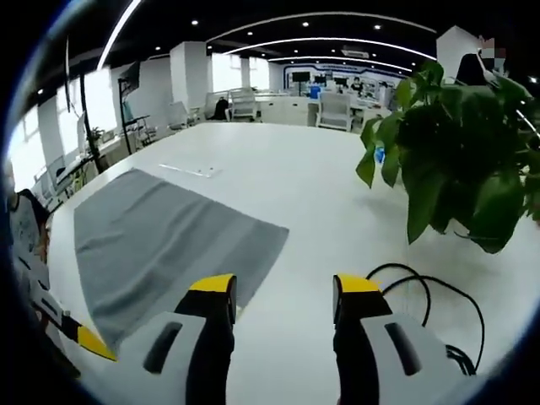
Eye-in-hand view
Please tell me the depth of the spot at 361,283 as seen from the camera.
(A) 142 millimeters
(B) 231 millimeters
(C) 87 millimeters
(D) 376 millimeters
C
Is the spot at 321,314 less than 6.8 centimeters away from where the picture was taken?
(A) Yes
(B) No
B
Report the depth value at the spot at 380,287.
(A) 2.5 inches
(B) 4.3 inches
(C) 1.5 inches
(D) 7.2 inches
D
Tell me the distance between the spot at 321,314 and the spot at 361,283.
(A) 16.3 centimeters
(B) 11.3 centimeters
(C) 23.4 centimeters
B
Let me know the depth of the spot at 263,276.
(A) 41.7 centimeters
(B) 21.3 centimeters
B
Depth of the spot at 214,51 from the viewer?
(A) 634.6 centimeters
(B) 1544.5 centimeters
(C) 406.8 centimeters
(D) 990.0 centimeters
C
